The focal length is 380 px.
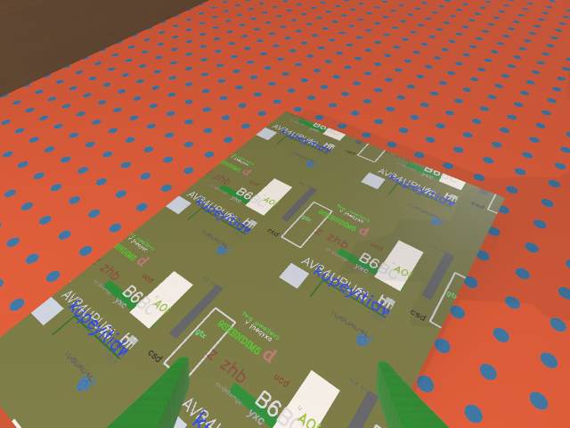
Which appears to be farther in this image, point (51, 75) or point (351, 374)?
point (51, 75)

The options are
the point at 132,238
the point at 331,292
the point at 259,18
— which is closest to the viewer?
the point at 331,292

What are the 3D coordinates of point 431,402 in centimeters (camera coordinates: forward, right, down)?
(16.3, 6.3, 8.1)

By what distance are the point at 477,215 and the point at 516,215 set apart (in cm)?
3.8

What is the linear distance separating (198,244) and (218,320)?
47 mm

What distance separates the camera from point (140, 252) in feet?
0.66

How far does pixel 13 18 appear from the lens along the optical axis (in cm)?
48.3

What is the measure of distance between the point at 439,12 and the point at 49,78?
1.392 ft

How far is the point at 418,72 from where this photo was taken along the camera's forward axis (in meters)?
0.35

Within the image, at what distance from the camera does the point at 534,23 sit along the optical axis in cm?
41.3

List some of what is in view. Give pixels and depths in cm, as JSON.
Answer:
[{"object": "book", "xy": [259, 292], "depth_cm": 18.4}]

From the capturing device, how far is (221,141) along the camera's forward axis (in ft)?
0.94

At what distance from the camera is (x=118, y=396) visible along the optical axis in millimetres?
154

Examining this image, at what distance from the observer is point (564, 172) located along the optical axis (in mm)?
256

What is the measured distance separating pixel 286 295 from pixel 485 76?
0.29 m

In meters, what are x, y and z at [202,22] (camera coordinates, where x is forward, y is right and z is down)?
(0.435, -0.095, -0.220)

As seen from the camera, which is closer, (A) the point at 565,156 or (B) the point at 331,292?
(B) the point at 331,292

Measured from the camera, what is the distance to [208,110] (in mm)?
316
